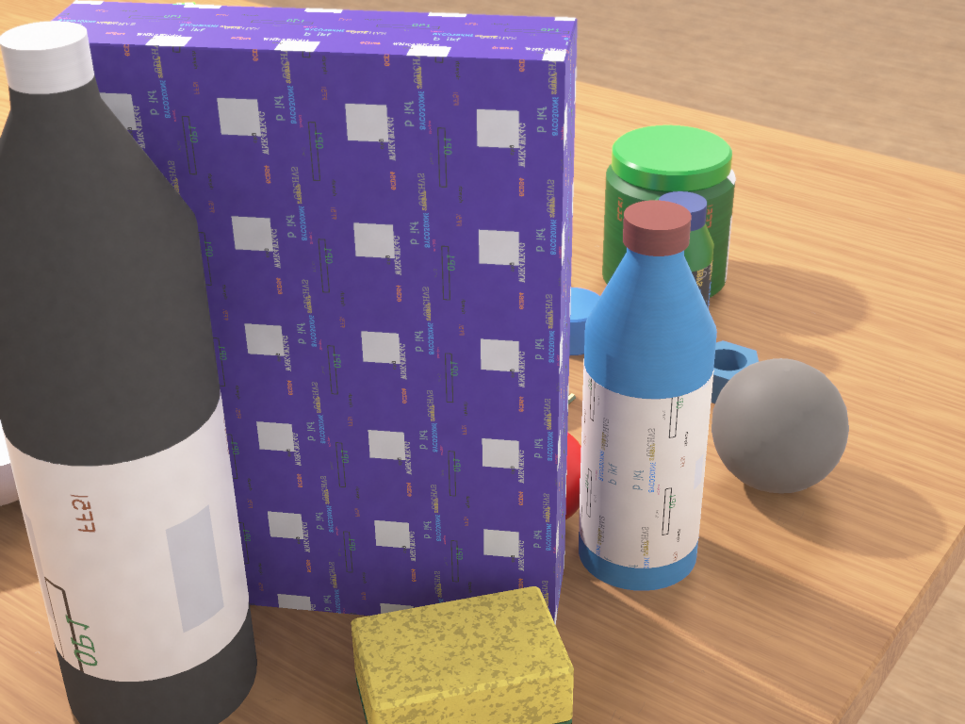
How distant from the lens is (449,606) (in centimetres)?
63.8

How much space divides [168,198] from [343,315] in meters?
0.102

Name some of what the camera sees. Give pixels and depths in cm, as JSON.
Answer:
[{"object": "bottle", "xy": [114, 404], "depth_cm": 52.5}]

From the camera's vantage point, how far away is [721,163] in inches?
35.26

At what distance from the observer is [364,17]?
0.568 metres

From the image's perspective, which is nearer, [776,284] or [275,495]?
[275,495]

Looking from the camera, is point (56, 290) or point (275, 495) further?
point (275, 495)

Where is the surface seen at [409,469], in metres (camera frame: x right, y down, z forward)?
(-0.033, 0.049, 0.636)

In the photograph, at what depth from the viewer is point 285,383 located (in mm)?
620

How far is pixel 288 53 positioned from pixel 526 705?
293mm

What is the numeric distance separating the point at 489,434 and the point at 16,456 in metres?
0.199

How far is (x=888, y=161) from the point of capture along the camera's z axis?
113.5 centimetres

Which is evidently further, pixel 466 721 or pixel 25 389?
pixel 466 721

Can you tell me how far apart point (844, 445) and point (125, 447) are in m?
0.390

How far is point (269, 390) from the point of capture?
624 mm

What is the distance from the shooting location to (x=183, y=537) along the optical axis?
0.571m

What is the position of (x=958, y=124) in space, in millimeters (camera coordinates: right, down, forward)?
(1162, -578, 3400)

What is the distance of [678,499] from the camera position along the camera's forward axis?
2.219 feet
